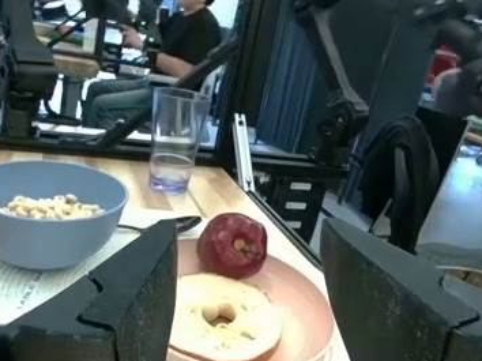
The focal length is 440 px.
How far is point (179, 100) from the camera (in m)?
0.615
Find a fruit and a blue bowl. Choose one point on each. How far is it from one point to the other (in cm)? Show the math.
Fruit: pixel (230, 244), depth ~ 41.2 cm
Blue bowl: pixel (37, 244), depth ~ 37.8 cm
Offset across the image ~ 16.8 cm
Depth offset = 41.2 - 37.8 = 3.4 cm
Distance = sqrt(offset across the image**2 + depth offset**2) = sqrt(16.8**2 + 3.4**2) = 17.1 cm
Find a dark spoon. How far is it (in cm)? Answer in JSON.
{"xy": [192, 221], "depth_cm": 56.8}
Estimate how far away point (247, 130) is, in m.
0.825
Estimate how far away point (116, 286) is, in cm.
7.0
